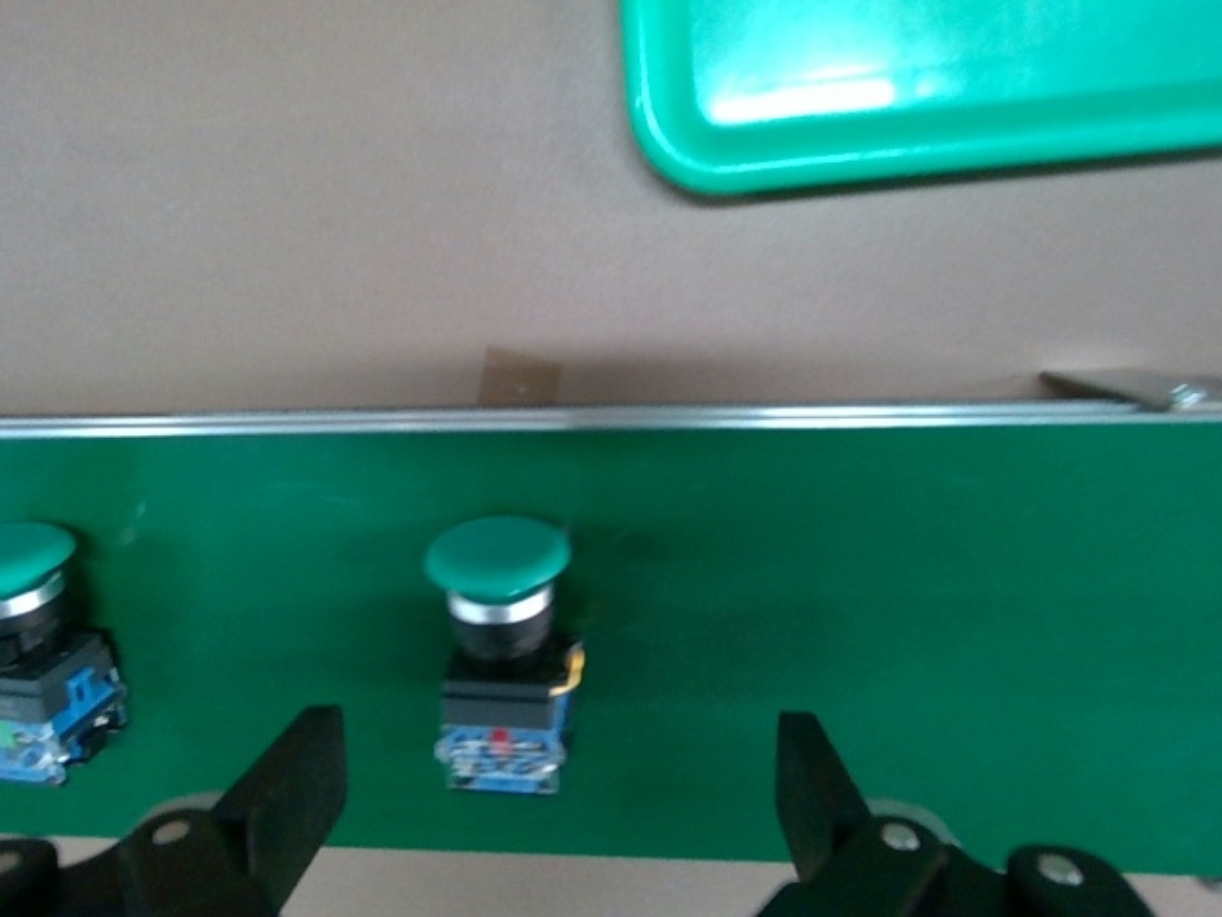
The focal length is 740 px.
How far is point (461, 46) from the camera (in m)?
0.250
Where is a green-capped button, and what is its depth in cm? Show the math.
Location: (493, 558)
Edges: (426, 559), (569, 559)
Size in pixels = 569 − 426 = 143 px
Real size ≈ 3.9 cm
Depth = focal length × real size ÷ size in pixels = 740 × 3.9 ÷ 143 = 20.2 cm
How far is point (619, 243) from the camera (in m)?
0.263
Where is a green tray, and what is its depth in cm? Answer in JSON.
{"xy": [766, 94], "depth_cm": 24.6}
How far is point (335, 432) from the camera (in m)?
0.214
